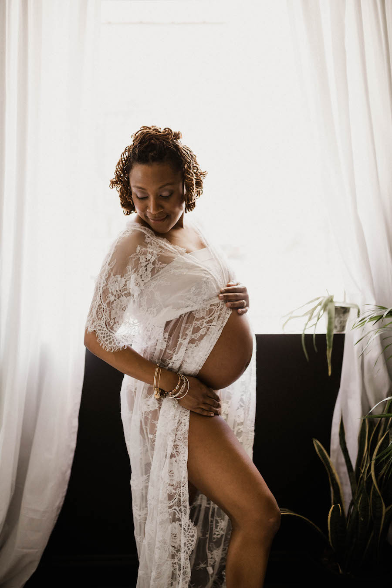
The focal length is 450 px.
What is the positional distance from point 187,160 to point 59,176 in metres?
0.65

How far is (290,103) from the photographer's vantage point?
2113 millimetres

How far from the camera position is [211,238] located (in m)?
1.60

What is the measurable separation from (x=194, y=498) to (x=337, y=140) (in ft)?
5.00

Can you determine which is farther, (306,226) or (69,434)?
(306,226)

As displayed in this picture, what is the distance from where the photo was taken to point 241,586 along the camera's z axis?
1.26 meters

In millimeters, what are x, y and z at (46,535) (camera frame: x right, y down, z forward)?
(-587, 947, 1748)

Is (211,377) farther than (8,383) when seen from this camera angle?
No

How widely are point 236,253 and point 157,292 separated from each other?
3.20 ft

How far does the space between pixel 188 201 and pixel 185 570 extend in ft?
3.69

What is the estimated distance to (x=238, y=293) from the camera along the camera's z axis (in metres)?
1.43

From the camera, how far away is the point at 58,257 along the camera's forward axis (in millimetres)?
1777

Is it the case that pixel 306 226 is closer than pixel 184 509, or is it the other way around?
pixel 184 509

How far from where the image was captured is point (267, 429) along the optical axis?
200 centimetres

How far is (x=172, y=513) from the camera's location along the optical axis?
1.30m

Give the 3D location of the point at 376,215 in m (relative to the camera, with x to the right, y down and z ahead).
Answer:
(0.75, -0.33, 1.87)

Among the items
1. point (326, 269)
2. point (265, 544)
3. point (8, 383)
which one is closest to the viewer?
point (265, 544)

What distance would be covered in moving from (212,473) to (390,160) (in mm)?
1454

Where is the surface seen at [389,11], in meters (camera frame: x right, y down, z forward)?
(0.80, -1.17, 1.84)

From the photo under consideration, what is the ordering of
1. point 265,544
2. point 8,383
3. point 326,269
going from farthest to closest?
point 326,269 → point 8,383 → point 265,544

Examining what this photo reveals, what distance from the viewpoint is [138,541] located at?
4.62 feet

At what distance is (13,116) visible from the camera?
176 centimetres

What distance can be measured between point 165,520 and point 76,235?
1.08 meters
